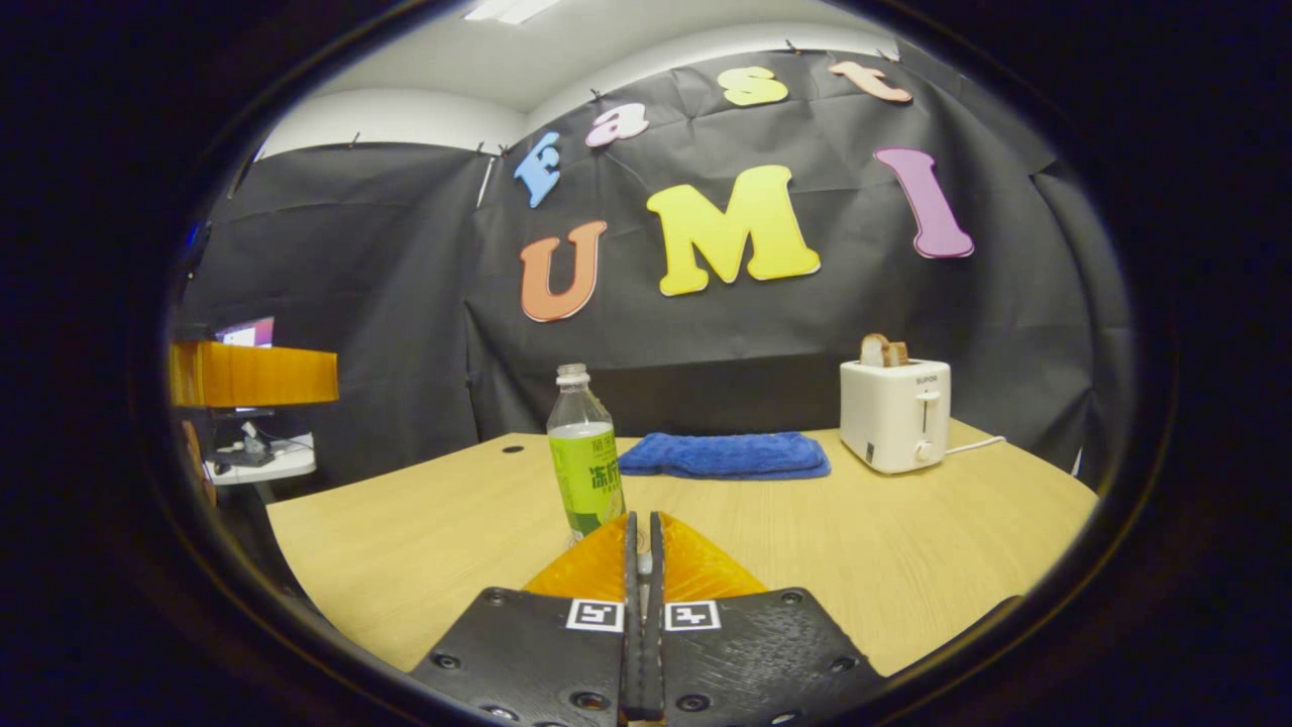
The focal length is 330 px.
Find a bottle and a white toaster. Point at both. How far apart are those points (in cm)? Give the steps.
Bottle: pixel (580, 427), depth ≈ 27.8 cm
White toaster: pixel (894, 397), depth ≈ 33.6 cm
Offset in the image plane ≈ 38.2 cm
Depth offset = 33.6 − 27.8 = 5.8 cm
Straight-line distance = √(offset in the image plane² + depth offset²) = √(38.2² + 5.8²) = 38.6 cm
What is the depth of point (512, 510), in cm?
40.7
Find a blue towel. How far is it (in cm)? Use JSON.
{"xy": [782, 455], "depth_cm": 48.0}
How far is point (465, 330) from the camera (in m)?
1.104
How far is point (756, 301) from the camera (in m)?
0.643
